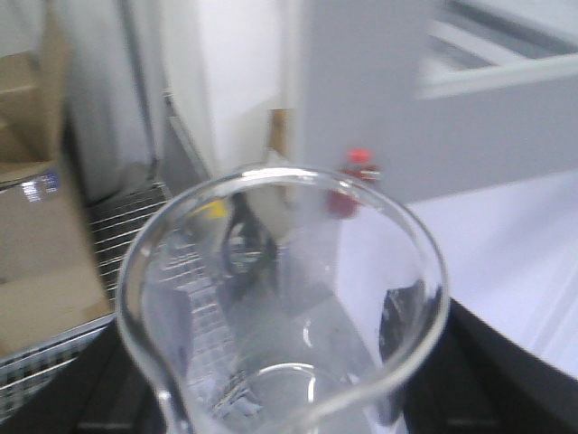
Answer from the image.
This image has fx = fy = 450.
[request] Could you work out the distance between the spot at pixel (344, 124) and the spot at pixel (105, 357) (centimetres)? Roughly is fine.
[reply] approximately 24 cm
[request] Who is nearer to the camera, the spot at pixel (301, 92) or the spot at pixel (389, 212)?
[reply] the spot at pixel (389, 212)
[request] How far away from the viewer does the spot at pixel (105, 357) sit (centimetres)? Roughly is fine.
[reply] approximately 8 cm
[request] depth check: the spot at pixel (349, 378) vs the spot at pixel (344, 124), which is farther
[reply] the spot at pixel (344, 124)
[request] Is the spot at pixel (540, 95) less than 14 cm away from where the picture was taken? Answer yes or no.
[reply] no
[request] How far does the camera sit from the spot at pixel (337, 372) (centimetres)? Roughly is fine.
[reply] approximately 11 cm
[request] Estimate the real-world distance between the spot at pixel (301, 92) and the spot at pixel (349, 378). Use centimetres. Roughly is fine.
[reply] approximately 20 cm
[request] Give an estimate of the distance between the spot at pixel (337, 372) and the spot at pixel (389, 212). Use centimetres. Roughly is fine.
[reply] approximately 4 cm
